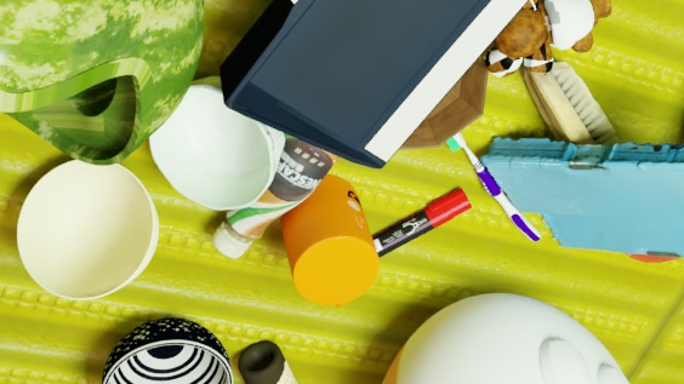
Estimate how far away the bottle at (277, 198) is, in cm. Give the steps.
Edges: (315, 146), (227, 257)
Actual span: about 12.7 cm
Span in the image = sqrt((315 - 227)^2 + (257 - 146)^2) = 142 px
Focal length: about 1110 px
Depth = focal length * actual span / span in the image = 1110 * 12.7 / 142 = 99.3 cm
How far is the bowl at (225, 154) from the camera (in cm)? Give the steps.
Edges: (167, 117), (265, 190)
Actual span: about 10.4 cm
Span in the image = sqrt((265 - 167)^2 + (190 - 117)^2) = 122 px
Depth = focal length * actual span / span in the image = 1110 * 10.4 / 122 = 94.6 cm
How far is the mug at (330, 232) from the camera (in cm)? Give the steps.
Edges: (321, 180), (359, 297)
Actual span: about 11.3 cm
Span in the image = sqrt((359 - 321)^2 + (297 - 180)^2) = 123 px
Depth = focal length * actual span / span in the image = 1110 * 11.3 / 123 = 102.0 cm
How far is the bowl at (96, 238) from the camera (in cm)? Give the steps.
Edges: (15, 230), (159, 230)
Actual span: about 12.4 cm
Span in the image = 159 - 15 = 144 px
Depth = focal length * actual span / span in the image = 1110 * 12.4 / 144 = 95.6 cm
